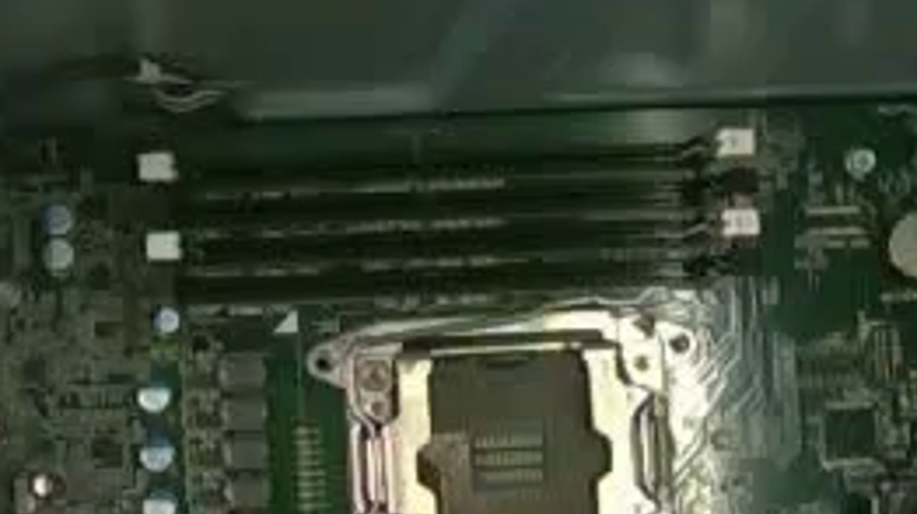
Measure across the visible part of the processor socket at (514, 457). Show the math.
Actual span ≈ 8.3 cm
Edges: (350, 470), (667, 445)
Span in pixels = √((667 - 350)² + (470 - 445)²) = 318 px
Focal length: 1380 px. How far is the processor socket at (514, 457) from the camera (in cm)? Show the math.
Depth = focal length · actual span / span in pixels = 1380 · 8.3 / 318 = 36.0 cm
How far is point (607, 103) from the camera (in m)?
0.358
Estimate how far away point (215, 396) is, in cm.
35.9
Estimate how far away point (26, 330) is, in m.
0.359
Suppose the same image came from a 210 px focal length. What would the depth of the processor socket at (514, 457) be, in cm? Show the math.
Depth = focal length · actual span / span in pixels = 210 · 8.3 / 318 = 5.5 cm
